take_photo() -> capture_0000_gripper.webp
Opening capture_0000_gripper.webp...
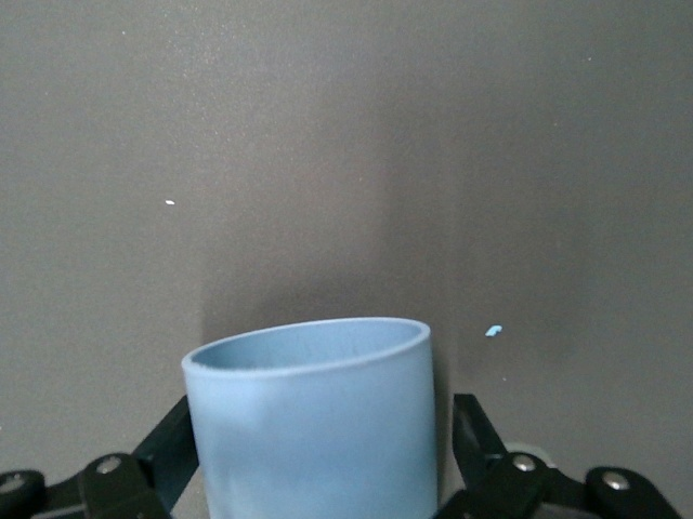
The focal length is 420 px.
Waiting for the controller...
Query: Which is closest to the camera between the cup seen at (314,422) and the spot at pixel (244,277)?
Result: cup seen at (314,422)
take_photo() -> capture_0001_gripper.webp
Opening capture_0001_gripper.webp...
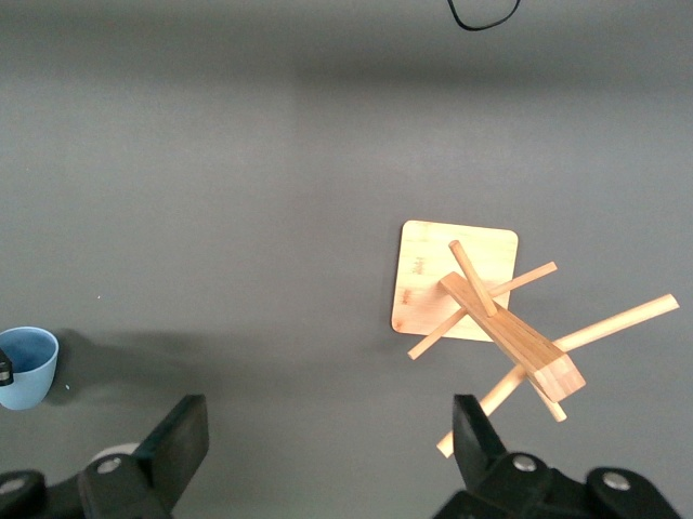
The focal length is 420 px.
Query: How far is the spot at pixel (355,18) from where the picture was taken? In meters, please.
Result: 0.555
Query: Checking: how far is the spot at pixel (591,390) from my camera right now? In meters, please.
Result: 0.613
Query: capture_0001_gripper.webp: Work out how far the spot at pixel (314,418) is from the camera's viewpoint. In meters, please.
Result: 0.629
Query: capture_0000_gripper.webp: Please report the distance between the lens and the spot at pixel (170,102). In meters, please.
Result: 0.185
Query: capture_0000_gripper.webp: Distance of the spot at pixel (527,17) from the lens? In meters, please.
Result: 0.192
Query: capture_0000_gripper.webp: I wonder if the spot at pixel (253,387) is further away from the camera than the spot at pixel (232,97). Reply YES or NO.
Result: NO
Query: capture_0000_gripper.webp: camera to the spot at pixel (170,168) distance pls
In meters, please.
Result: 0.182
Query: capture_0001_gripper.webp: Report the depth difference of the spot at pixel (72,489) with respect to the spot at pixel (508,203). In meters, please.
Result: -0.478
